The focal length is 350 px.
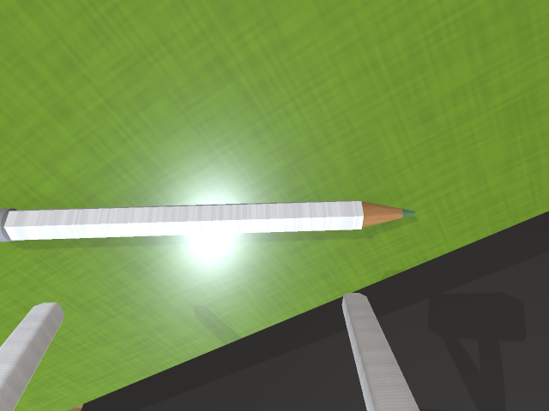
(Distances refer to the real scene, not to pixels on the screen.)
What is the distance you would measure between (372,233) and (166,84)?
8.6cm

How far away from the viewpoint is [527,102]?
4.04 inches

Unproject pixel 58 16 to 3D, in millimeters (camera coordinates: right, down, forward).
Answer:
(-53, -47, 85)

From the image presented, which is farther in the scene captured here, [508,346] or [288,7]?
[508,346]

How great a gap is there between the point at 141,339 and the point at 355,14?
154 millimetres

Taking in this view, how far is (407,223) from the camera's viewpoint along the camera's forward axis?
126 millimetres

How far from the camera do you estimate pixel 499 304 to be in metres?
0.351

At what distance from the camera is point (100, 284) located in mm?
137

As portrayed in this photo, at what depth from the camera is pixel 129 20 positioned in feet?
0.284

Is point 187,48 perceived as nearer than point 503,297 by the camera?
Yes

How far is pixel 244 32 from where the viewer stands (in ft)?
0.292

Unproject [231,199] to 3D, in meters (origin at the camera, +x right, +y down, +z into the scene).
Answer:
(-0.015, -0.002, 0.117)

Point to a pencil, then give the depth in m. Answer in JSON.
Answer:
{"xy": [193, 219], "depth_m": 0.110}

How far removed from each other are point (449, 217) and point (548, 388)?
26.9 centimetres

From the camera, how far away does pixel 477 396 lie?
30.5cm

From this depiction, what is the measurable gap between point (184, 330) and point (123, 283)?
36 millimetres

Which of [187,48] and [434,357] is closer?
[187,48]

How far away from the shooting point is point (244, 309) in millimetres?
149
